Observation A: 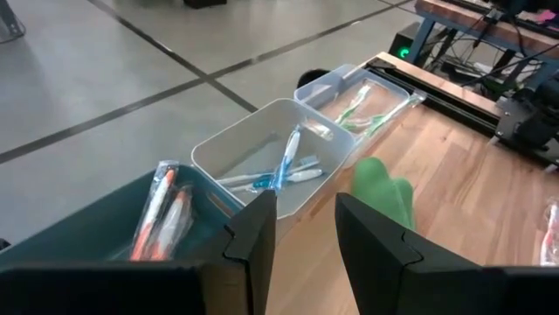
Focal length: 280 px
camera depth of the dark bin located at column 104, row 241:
29.4 centimetres.
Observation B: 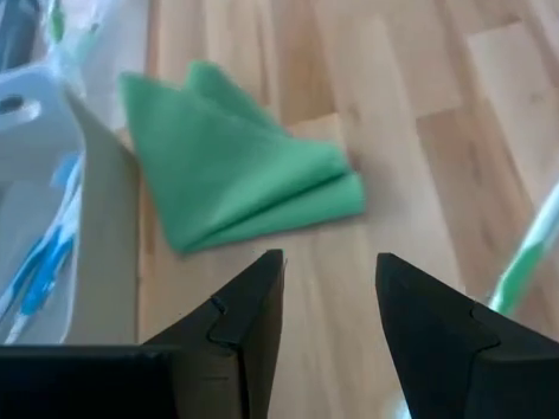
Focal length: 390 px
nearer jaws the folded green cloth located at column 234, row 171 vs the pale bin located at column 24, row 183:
The folded green cloth.
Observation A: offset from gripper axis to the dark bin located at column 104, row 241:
Left 19.6 centimetres, down 12.5 centimetres.
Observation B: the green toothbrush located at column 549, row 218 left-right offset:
Right 11.4 centimetres.
